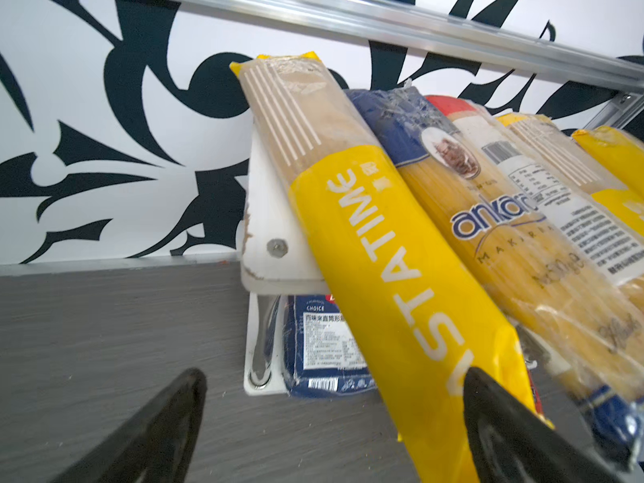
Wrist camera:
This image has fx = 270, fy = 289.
What is the range offset of the spot at (172, 151) behind the spot at (298, 83)? (Unit: mm) Tell me briefly.
=> About 173 mm further away.
the spot at (520, 445) vs the spot at (54, 39), which is further away
Tell me briefly.
=> The spot at (54, 39) is the more distant one.
Compare the spot at (393, 32) with the spot at (590, 91): which one is closer to the camera? Tell me briefly.
=> Going with the spot at (393, 32).
So how far away from us is the spot at (251, 69) in this picture? (Unit: mm) Tell me briefly.
=> It's roughly 224 mm from the lens.
Any idea how far the spot at (393, 32) is from the spot at (251, 69)? (Unit: mm) Tell me briefly.
=> 177 mm or so.
How distant is the spot at (298, 83) from the spot at (520, 445)? (Unit: mm) Tell me briefly.
=> About 227 mm apart.
